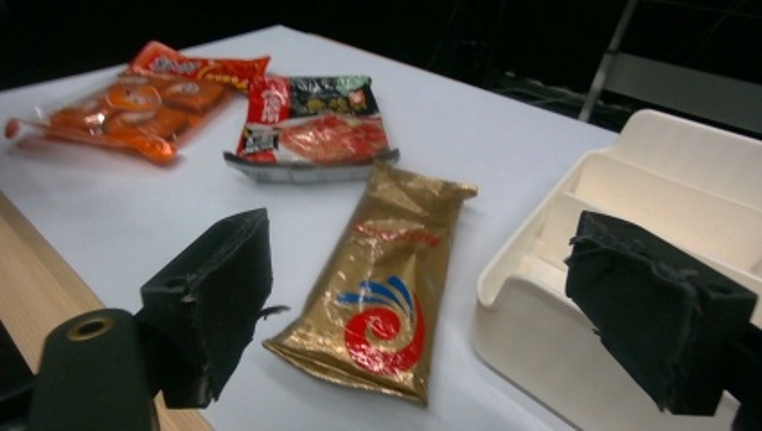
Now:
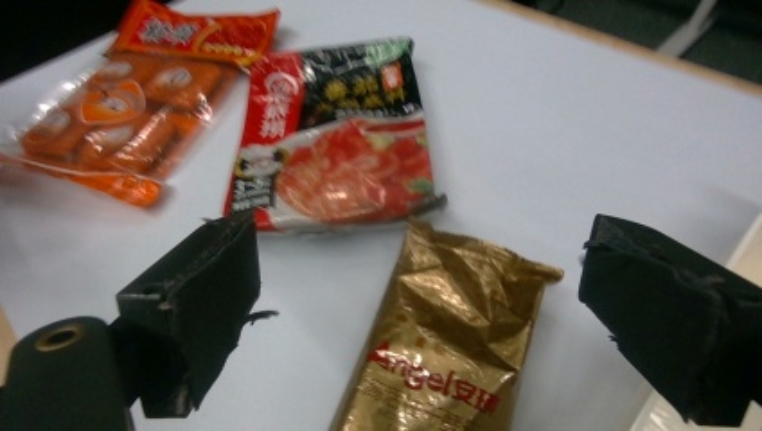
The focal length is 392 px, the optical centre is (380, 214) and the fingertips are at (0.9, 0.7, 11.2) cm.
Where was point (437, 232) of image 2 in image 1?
[394, 170]
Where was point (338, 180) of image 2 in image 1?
[324, 138]
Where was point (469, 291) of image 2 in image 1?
[415, 200]
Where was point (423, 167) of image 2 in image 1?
[382, 139]
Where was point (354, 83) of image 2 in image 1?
[329, 101]
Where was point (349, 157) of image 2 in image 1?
[331, 127]
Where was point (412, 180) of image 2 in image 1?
[375, 144]
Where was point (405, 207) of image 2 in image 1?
[371, 155]
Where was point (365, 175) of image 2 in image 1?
[343, 136]
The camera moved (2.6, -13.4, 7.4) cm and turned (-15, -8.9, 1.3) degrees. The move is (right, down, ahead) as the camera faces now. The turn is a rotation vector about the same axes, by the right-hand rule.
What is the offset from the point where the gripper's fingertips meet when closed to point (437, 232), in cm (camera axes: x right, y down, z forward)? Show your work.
Same point in image 1: (394, 170)
Lens distortion: small
Without the rotation = (394, 170) rotated by (15, 8.9, -1.3) degrees = (457, 57)
Disparity in y = 57 − 232 = -175 px
Pixels from centre = 57 − 214 = -157 px
Depth = (focal length × move down − pixels from centre × move ahead) ÷ disparity = (392 × (-13.4) − (-157) × 7.4) ÷ (-175) = (-5252.8 − (-1161.8)) ÷ (-175) = -4091 ÷ (-175) = 23.4 cm
Right of the camera = (x − centre x) × depth ÷ focal length = (437 − 380) × 23.4 ÷ 392 = 3.4 cm
Down from the camera = (y − centre y) × depth ÷ focal length = (232 − 214) × 23.4 ÷ 392 = 1.1 cm
From the fingertips = (right, down, depth) − fingertips = (3.4, 1.1, 23.4) − (0.9, 0.7, 11.2) = (2.5, 0.4, 12.2) cm
Between the fingers? no
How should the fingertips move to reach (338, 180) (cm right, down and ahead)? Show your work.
Same point in image 1: (324, 138)
Lens distortion: small
Without the rotation = (324, 138) rotated by (15, 8.9, -1.3) degrees = (380, 25)
Disparity in y = 25 − 180 = -155 px
Pixels from centre = 25 − 214 = -189 px
Depth = (focal length × move down − pixels from centre × move ahead) ÷ disparity = (392 × (-13.4) − (-189) × 7.4) ÷ (-155) = (-5252.8 − (-1398.6)) ÷ (-155) = -3854.2 ÷ (-155) = 24.9 cm
Right of the camera = (x − centre x) × depth ÷ focal length = (338 − 380) × 24.9 ÷ 392 = -2.7 cm
Down from the camera = (y − centre y) × depth ÷ focal length = (180 − 214) × 24.9 ÷ 392 = -2.2 cm
From the fingertips = (right, down, depth) − fingertips = (-2.7, -2.2, 24.9) − (0.9, 0.7, 11.2) = (-3.6, -2.9, 13.7) cm
Between the fingers? no
